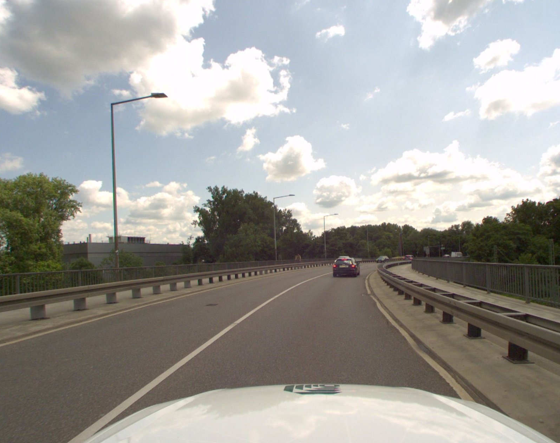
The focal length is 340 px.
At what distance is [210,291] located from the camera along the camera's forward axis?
14986 millimetres

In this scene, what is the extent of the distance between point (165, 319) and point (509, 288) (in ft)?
31.3

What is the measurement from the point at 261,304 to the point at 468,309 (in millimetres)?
7029

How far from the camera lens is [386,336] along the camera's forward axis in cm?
628

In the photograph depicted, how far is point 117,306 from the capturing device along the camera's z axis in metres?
10.5

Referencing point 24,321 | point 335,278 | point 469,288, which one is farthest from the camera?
point 335,278

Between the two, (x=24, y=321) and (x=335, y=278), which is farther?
(x=335, y=278)

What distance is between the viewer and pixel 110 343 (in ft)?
20.4

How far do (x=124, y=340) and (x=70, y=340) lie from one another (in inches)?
41.4

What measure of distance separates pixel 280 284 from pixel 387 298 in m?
8.26

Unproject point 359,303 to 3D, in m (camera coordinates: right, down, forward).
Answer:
(2.61, 2.66, 10.79)

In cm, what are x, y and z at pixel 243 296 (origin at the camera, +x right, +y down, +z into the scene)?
(-137, 285, 1308)

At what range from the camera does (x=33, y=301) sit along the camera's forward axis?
7.86 meters

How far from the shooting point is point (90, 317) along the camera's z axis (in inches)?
343

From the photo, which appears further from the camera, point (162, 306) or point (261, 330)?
point (162, 306)

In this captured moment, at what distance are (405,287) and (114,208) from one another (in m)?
13.1

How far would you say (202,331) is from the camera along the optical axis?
6.91m

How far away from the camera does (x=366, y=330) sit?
6.86m

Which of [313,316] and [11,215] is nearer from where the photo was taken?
[313,316]

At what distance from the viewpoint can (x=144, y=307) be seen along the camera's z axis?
10.5m

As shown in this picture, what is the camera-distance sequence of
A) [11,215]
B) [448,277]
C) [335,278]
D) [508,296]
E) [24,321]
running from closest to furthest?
[24,321]
[508,296]
[448,277]
[335,278]
[11,215]

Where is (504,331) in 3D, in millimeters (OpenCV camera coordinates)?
(2754, 1320, 3860)

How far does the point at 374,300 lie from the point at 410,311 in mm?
2725
